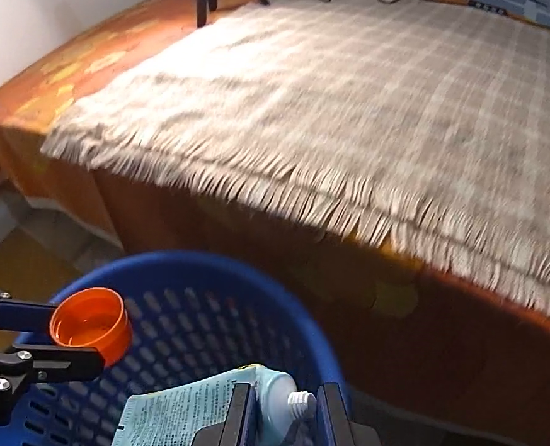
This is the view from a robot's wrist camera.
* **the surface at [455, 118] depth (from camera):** 26.0cm.
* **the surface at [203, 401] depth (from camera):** 13.3cm.
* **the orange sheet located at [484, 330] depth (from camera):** 17.6cm.
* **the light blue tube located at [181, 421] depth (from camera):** 13.2cm.
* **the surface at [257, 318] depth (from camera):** 27.3cm.
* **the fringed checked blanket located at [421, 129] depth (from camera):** 25.5cm.
